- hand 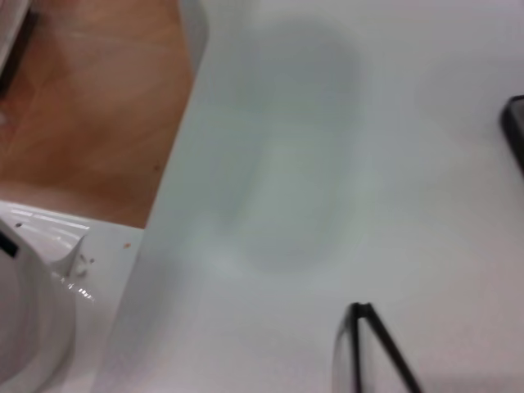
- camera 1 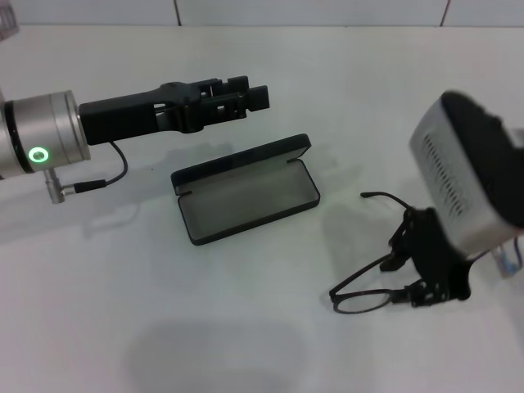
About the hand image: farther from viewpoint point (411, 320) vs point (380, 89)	point (380, 89)
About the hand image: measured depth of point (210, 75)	0.29 metres
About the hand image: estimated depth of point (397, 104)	0.29 metres
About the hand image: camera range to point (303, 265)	0.25 metres
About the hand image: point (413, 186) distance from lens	0.27 metres
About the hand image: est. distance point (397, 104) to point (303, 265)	0.11 metres
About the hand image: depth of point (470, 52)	0.31 metres
